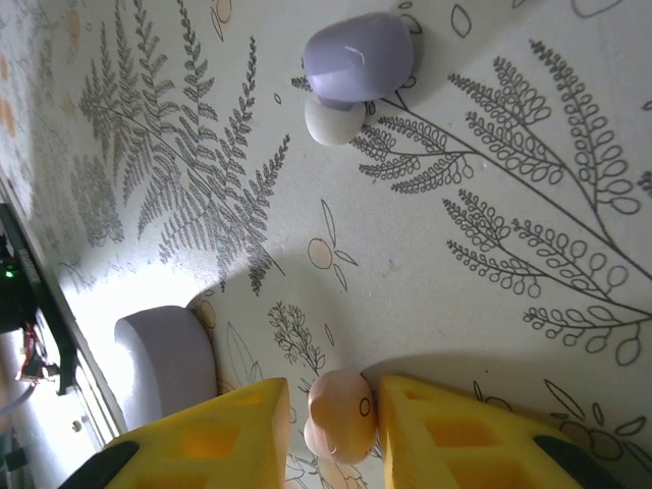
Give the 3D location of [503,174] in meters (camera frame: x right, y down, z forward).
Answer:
(0.030, -0.012, 0.067)

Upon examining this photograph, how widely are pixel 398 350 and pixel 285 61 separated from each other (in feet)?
0.243

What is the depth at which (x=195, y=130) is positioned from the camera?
0.131 meters

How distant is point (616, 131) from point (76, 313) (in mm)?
321

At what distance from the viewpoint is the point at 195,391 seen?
0.139 m

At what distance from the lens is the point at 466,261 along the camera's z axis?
0.075 meters

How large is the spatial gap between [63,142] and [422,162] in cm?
23.6

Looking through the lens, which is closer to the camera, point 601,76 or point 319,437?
point 601,76

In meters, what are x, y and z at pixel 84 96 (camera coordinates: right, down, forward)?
(-0.121, -0.073, 0.195)

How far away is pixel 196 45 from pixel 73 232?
0.183 meters

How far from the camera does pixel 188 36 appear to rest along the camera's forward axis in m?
0.123

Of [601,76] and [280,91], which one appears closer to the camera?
[601,76]

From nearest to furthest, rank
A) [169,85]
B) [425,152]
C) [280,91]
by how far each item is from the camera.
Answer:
[425,152] → [280,91] → [169,85]

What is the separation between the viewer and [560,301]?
2.54 inches

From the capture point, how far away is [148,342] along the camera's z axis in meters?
0.133

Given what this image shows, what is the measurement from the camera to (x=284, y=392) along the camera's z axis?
0.086 meters

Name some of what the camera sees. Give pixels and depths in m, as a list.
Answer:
- pinkish earbud (341, 413): 0.090 m
- floral table (489, 204): 0.070 m

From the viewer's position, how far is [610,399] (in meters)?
0.062
